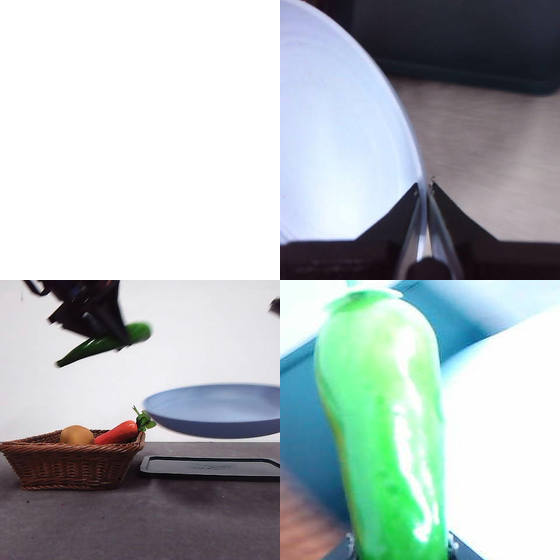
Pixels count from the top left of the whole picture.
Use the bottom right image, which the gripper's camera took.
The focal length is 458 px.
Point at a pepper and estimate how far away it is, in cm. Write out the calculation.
Position in the image: (383, 464)
Edges: (342, 467), (443, 459)
Size in pixels = sqrt((443 - 342)**2 + (467 - 459)**2) = 101 px
True size ~ 2.3 cm
Depth = focal length * true size / size in pixels = 458 * 2.3 / 101 = 10.4 cm
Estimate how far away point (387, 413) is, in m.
0.097
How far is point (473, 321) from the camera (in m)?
0.438
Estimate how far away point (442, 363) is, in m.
0.411
